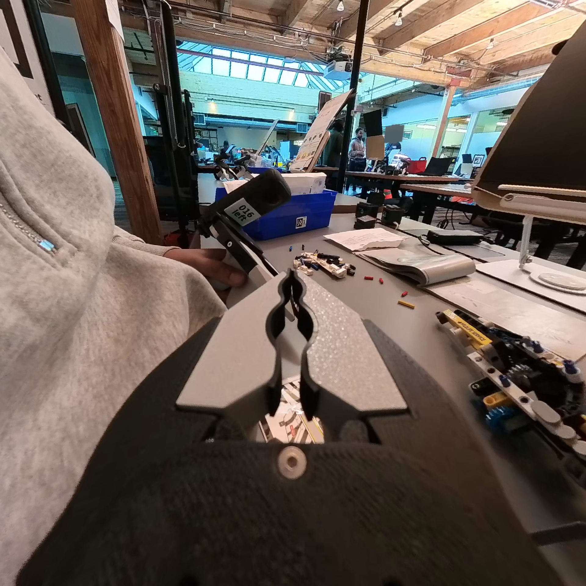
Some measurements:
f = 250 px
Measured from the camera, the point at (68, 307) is 9.8 cm away.
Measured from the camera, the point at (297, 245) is 59.0 cm away.
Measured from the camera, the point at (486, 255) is 58.3 cm away.
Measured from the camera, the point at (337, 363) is 7.6 cm away.
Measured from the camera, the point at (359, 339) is 8.5 cm away.
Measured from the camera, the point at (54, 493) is 8.8 cm away.
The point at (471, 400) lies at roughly 21.7 cm from the camera.
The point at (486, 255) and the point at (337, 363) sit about 68.3 cm from each other.
